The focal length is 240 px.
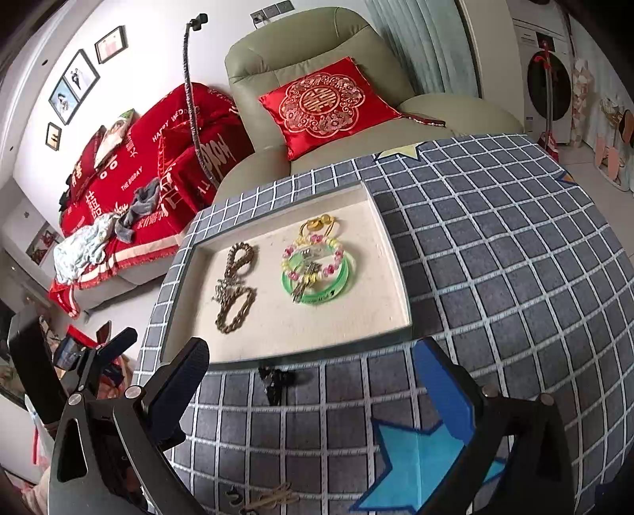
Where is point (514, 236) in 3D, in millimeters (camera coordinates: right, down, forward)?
(229, -38, 201)

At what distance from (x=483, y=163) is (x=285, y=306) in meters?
0.363

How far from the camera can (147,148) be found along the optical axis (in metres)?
1.201

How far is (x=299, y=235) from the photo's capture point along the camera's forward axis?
0.329 meters

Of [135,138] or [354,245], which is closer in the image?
[354,245]

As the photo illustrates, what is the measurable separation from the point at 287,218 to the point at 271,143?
778mm

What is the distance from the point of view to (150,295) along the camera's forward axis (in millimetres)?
1466

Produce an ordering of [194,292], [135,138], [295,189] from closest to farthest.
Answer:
[194,292] → [295,189] → [135,138]

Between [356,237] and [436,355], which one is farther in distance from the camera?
[356,237]

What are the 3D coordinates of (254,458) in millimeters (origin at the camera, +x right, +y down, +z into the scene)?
(-53, 178, 176)

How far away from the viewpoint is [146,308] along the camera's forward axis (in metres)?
1.402

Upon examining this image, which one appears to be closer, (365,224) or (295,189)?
(365,224)

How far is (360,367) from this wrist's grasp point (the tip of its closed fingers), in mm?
96

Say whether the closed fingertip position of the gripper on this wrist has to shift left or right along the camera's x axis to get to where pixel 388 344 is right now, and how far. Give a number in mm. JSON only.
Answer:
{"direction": "right", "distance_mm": 66}

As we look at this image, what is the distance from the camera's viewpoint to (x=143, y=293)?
1.522m

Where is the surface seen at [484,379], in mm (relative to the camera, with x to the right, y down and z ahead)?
(141, 89, 146)

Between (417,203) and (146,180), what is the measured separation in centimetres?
173.2

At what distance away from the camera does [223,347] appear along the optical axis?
26.7 centimetres

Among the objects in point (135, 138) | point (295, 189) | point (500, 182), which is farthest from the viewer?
point (135, 138)

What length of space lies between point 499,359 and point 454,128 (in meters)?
0.621

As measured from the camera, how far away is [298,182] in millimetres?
431

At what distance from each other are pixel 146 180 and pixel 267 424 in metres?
1.751

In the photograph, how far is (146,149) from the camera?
120.3 cm

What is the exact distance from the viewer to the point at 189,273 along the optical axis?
349mm

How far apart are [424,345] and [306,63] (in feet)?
3.754

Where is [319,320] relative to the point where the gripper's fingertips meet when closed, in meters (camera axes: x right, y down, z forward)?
(0.008, 0.014, 0.112)

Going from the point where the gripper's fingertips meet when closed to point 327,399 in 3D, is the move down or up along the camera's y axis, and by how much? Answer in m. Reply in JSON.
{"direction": "down", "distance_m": 0.076}
